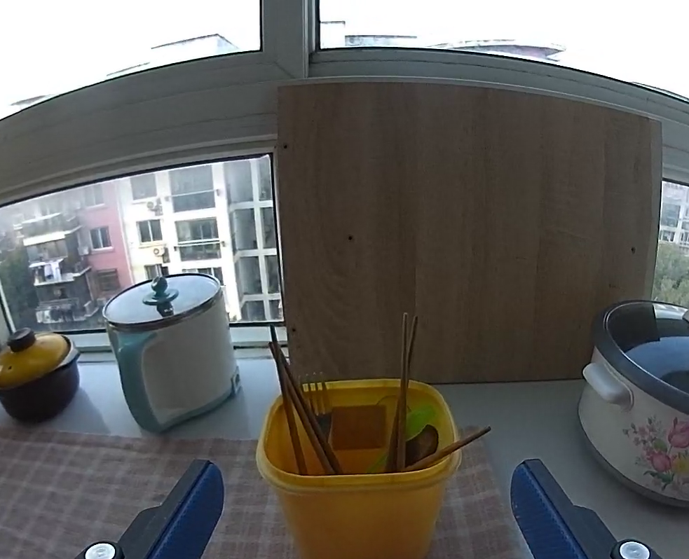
depth of point (207,298) (m):
0.520
point (561,314) depth estimate (m):
0.555
Distance (point (207,298), point (561,314)) (m):
0.478
